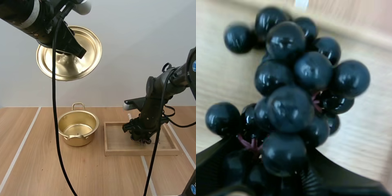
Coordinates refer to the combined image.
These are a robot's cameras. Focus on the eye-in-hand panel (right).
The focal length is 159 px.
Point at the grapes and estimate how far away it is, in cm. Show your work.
Pixel: (290, 94)
Opposite edges: (283, 86), (297, 132)
Size in the image = √((297 − 283)² + (132 − 86)²) = 48 px
Real size ≈ 2.7 cm
Depth = focal length × real size ÷ size in the image = 159 × 2.7 ÷ 48 = 8.9 cm
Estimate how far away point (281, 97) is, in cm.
8.4
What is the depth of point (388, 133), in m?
0.14
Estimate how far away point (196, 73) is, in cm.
13.7
